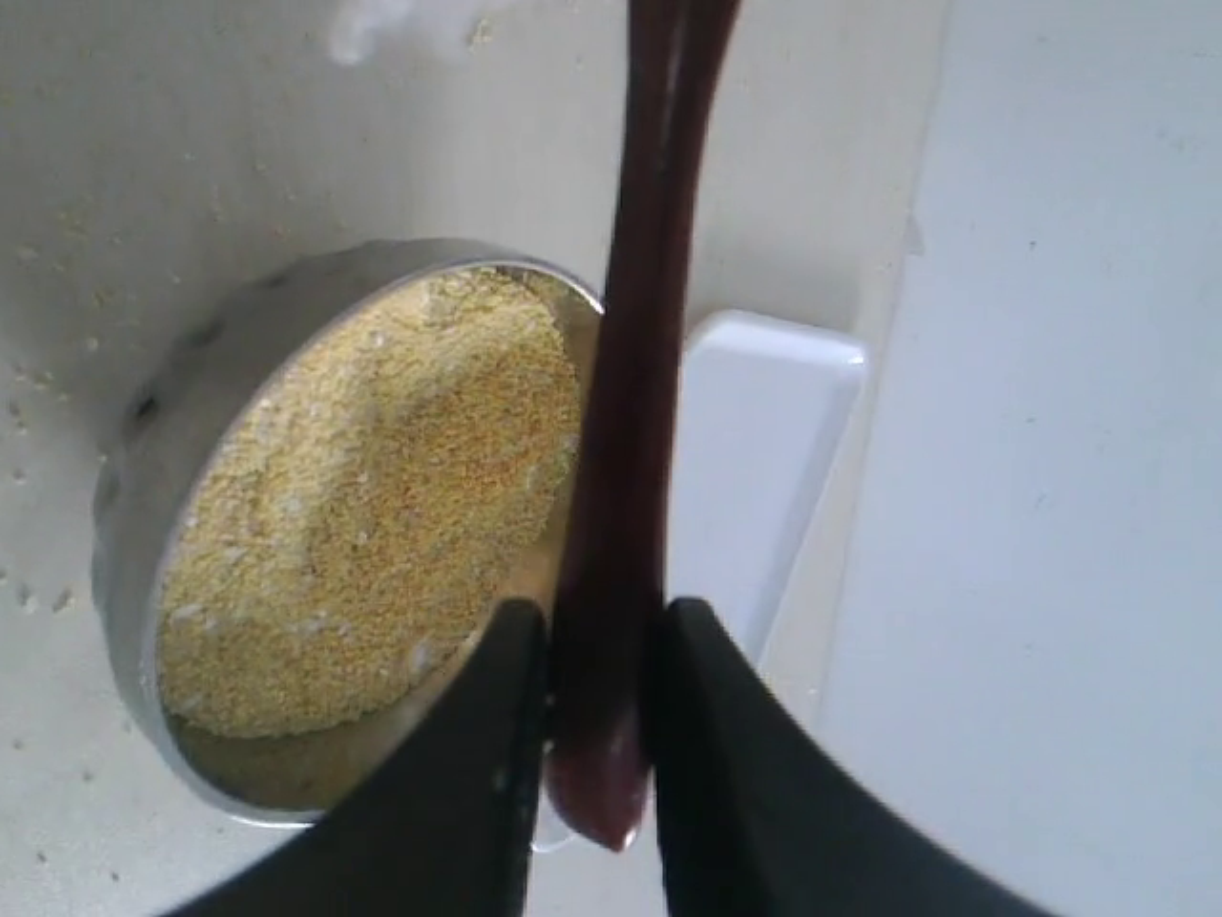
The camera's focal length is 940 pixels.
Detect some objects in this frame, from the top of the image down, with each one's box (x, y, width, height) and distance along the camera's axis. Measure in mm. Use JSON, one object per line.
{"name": "metal bowl", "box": [92, 239, 509, 586], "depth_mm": 168}
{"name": "yellow grain", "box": [158, 269, 422, 468], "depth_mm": 236}
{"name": "white plastic tray", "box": [666, 311, 201, 354], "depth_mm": 464}

